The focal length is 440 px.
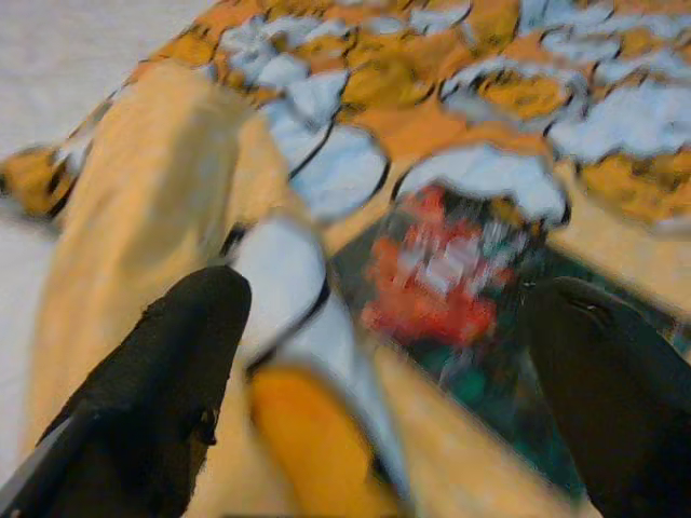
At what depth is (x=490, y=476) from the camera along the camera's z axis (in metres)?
0.218

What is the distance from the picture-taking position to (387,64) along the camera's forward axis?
0.530m

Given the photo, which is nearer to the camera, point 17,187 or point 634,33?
point 17,187

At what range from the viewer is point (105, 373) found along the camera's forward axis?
6.3 centimetres

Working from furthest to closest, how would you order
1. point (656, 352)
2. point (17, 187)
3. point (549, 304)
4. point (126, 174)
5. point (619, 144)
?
point (619, 144) → point (17, 187) → point (126, 174) → point (549, 304) → point (656, 352)

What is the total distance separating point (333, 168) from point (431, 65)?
260 mm

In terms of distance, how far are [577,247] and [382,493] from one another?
0.769 feet

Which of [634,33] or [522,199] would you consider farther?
[634,33]

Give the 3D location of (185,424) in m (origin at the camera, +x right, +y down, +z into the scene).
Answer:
(-0.026, 0.026, 0.070)

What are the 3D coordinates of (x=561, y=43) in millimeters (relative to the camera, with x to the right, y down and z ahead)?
(301, -310, 621)

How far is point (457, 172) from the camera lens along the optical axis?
1.297ft

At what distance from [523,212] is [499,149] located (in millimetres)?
94

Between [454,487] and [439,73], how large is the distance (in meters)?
0.491

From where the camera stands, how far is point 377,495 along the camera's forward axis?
188 mm

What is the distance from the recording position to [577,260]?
1.007 ft

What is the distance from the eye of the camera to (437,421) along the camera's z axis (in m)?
0.238

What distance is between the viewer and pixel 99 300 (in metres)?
0.196

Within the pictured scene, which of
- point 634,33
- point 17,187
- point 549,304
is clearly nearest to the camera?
point 549,304

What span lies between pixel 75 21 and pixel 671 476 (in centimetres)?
108.9

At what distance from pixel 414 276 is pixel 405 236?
0.121 feet

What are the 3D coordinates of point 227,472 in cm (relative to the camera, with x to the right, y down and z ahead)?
(-4.9, 8.4, 17.6)

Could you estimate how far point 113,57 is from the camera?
0.693m
